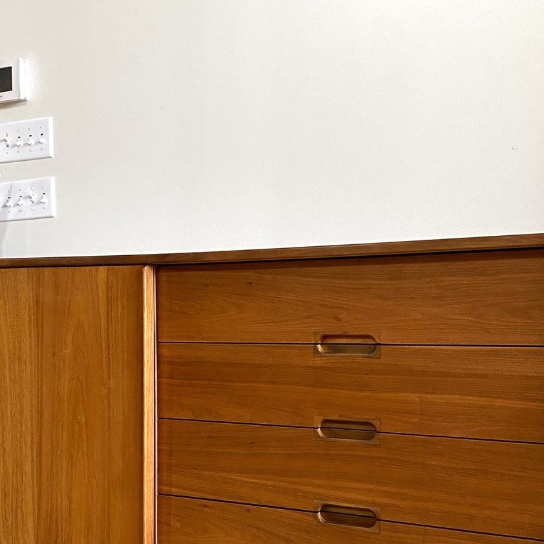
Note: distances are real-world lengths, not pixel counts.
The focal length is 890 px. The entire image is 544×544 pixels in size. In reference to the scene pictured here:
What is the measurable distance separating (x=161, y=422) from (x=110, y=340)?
194mm

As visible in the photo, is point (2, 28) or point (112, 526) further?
point (2, 28)

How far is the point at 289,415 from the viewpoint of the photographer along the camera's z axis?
154 cm

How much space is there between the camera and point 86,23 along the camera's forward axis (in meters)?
2.42

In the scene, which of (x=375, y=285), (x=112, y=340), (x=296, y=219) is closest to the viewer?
(x=375, y=285)

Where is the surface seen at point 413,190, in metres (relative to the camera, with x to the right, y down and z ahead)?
(0.30, -0.17, 1.93)

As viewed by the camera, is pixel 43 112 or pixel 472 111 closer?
pixel 472 111

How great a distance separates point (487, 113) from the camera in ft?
6.08

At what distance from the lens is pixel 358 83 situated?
2009mm

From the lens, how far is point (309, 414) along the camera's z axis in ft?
4.98

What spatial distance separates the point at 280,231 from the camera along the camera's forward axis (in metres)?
2.10

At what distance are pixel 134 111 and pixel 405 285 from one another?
3.75 feet

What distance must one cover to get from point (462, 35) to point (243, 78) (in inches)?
21.0

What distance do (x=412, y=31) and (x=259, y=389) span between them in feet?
2.86

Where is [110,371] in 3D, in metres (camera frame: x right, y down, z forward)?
(-0.32, 0.20, 1.73)

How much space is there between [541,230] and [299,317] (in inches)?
22.5

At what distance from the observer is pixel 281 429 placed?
1.54m

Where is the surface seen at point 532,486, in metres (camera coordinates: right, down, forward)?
(0.39, 0.32, 1.32)

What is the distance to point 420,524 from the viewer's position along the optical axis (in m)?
1.41

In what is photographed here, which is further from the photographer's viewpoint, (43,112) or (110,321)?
(43,112)

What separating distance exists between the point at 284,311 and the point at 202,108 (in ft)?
2.75

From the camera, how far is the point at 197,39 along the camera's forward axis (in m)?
2.24

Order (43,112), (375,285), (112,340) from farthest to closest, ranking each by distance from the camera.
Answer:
1. (43,112)
2. (112,340)
3. (375,285)
